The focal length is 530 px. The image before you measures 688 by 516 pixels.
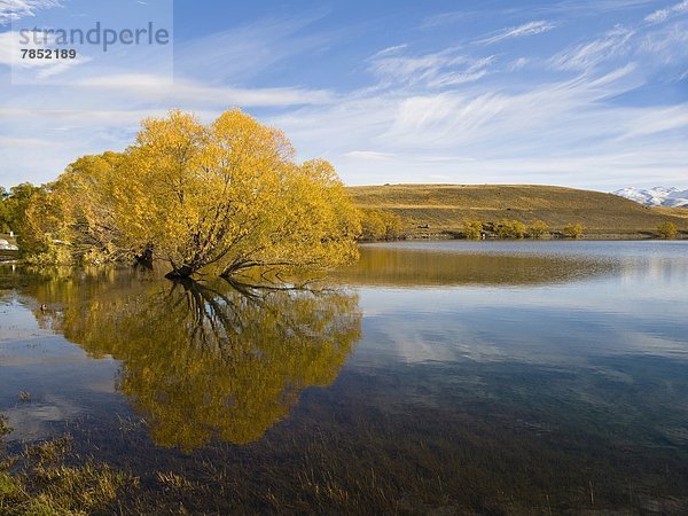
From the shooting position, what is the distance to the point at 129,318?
25.7 metres

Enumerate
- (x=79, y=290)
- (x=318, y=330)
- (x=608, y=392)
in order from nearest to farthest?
(x=608, y=392) < (x=318, y=330) < (x=79, y=290)

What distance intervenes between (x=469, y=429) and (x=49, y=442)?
951cm

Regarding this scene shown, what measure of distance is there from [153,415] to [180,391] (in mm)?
1757

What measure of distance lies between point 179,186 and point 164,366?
24829mm

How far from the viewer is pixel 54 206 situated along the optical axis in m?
52.3

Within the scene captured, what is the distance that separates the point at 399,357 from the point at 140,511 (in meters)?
11.5

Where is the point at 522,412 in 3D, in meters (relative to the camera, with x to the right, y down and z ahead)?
(4.57, 3.95, 13.56)

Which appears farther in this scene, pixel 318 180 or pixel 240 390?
pixel 318 180

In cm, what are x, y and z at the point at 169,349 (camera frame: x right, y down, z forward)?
(-655, 341, 1981)

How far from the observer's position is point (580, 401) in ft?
47.0

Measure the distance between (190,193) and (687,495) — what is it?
36.4 m

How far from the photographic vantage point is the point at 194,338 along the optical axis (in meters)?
21.7

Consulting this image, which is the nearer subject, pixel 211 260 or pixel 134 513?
pixel 134 513

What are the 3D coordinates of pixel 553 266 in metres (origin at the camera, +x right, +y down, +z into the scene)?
(22.45, 0.92, 56.75)

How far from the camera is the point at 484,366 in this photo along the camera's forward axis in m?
17.8

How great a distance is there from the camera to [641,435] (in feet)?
39.9

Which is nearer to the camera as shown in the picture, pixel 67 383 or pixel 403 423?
pixel 403 423

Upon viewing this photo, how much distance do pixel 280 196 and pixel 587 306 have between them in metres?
23.3

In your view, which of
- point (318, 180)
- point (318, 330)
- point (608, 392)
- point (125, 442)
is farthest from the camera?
point (318, 180)

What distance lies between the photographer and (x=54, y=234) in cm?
5256

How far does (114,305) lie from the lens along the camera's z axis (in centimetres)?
2948

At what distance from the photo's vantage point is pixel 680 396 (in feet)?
48.3
